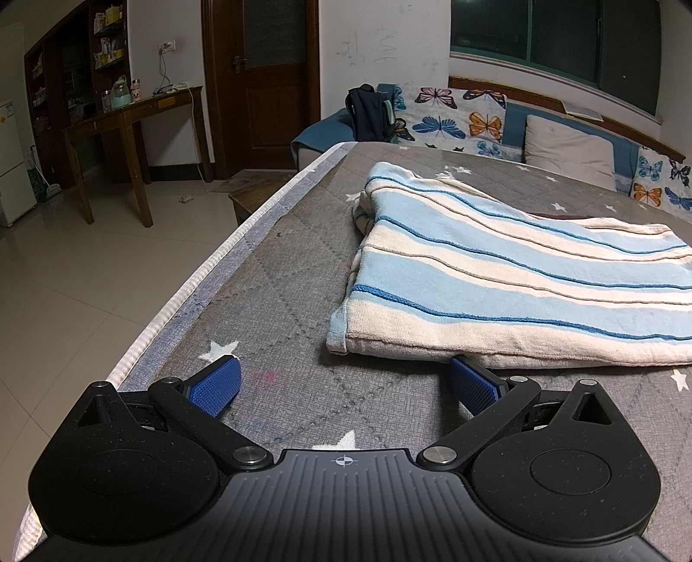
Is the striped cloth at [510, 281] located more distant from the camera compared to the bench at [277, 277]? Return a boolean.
False
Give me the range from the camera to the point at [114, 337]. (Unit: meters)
Depth: 1.055 m.
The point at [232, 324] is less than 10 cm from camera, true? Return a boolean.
False
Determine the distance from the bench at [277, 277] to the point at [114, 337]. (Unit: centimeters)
Looks like 123.2 cm.
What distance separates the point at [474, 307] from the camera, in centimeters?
The point at [474, 307] sits about 16.7 cm away.
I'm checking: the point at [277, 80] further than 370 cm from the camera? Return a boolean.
False
